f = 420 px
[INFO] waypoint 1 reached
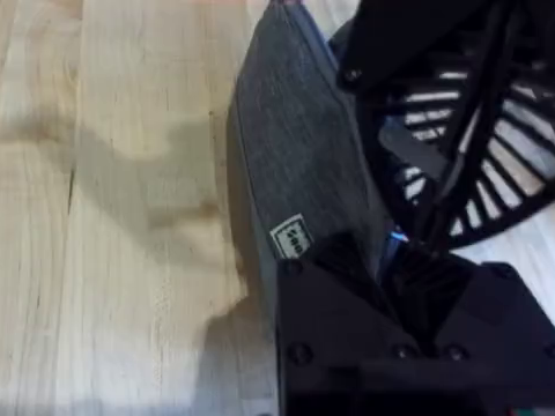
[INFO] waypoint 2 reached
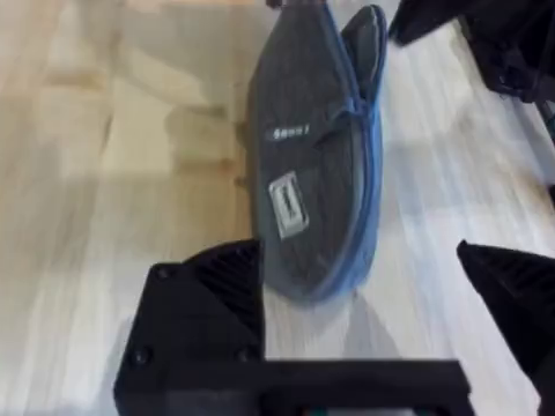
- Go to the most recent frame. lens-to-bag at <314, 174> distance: 0.23 m.
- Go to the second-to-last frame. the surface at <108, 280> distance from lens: 0.24 m.
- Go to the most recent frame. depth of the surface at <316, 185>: 0.23 m.
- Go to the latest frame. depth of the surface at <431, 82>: 0.41 m.
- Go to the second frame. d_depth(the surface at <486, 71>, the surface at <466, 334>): 0.15 m.
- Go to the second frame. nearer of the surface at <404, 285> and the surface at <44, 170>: The surface at <44, 170>.
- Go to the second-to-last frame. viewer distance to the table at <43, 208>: 0.24 m.
